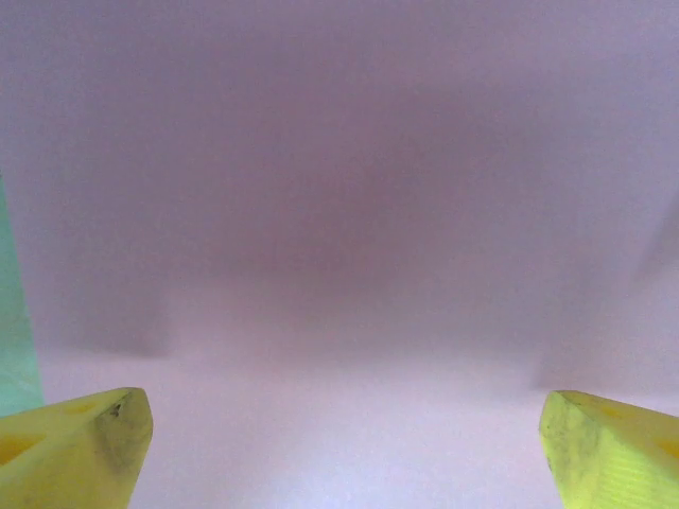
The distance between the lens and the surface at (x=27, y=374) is 0.115 meters.
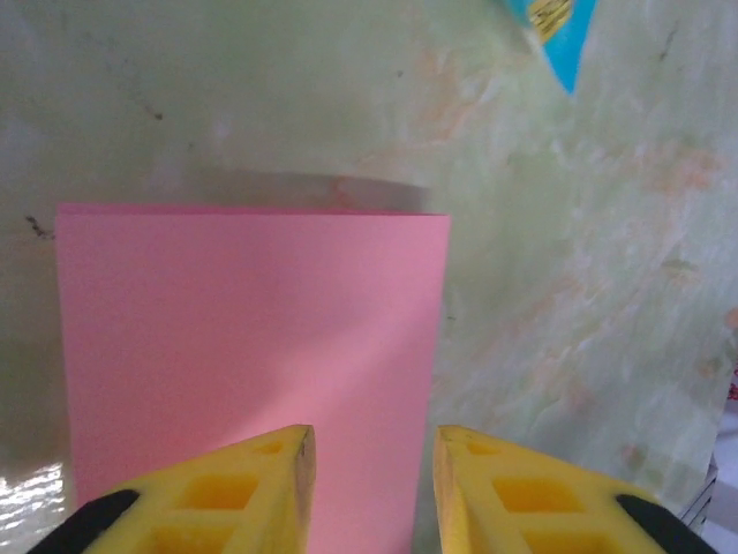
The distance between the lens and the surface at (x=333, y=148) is 0.116 meters.
